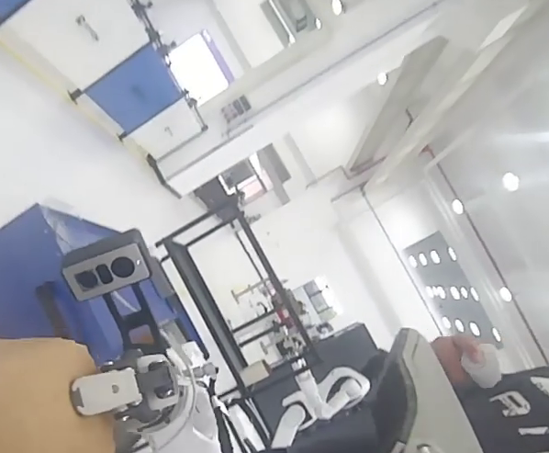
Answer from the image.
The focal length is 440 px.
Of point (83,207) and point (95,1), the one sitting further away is point (95,1).
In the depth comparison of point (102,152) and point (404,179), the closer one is point (102,152).
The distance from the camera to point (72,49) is 4.23 m.
